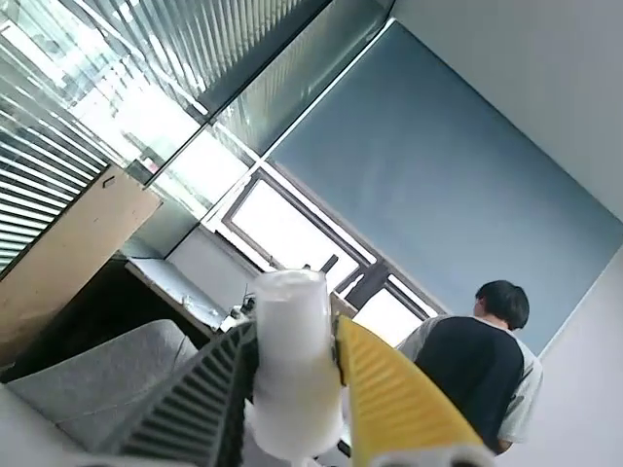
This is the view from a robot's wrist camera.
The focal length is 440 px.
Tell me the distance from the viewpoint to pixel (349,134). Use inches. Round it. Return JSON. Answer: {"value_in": 83}
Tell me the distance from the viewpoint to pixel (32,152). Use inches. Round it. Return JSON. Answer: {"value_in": 31}
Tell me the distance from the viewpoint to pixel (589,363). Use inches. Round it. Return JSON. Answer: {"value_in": 89}
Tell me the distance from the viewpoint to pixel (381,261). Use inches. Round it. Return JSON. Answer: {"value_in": 85}
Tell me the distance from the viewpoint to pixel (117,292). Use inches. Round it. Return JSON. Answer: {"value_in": 61}
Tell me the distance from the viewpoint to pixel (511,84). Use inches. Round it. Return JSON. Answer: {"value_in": 78}
